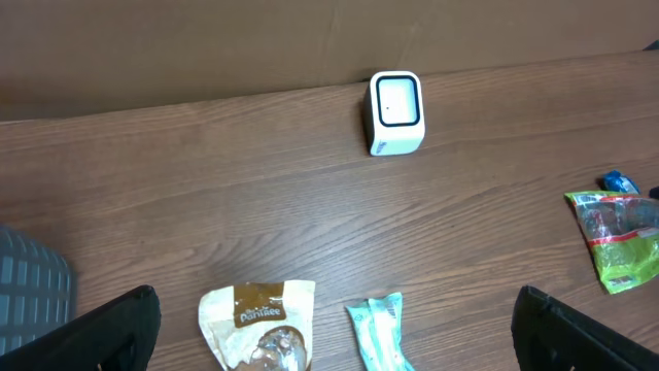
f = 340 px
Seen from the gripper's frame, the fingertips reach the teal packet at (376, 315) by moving 6.4 cm to the right, 31.1 cm down and 28.3 cm forward.
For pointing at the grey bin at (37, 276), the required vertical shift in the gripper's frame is down.
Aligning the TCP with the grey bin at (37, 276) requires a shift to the left.
